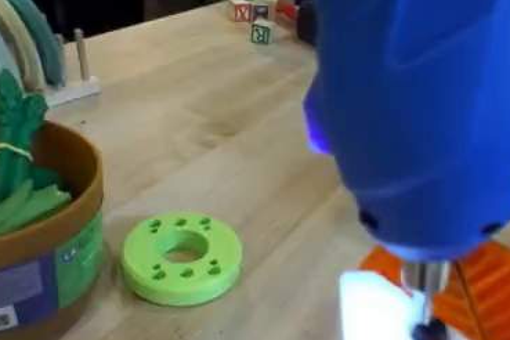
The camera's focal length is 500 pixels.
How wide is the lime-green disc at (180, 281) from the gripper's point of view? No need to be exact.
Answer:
approximately 3 inches
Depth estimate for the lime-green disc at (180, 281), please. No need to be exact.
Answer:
approximately 14 inches
